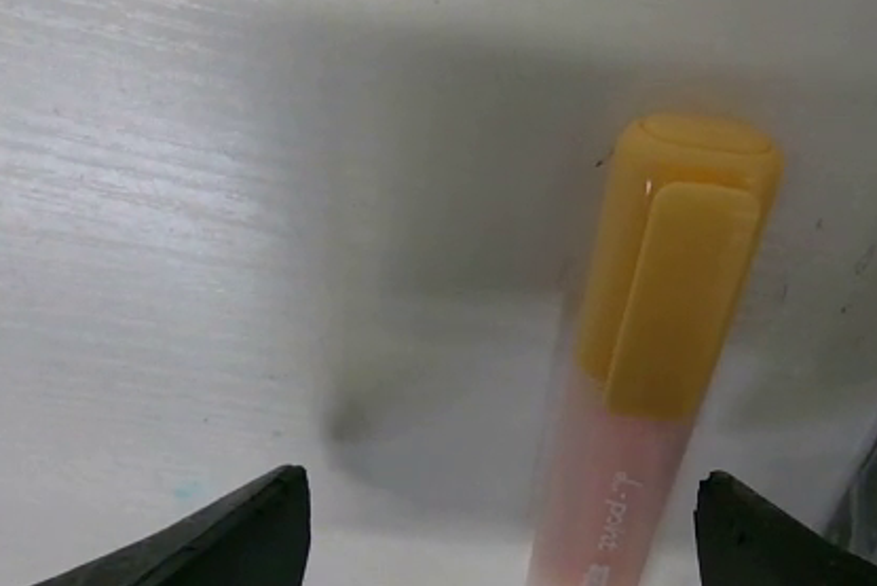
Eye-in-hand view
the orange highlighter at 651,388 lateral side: right
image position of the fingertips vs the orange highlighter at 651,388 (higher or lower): lower
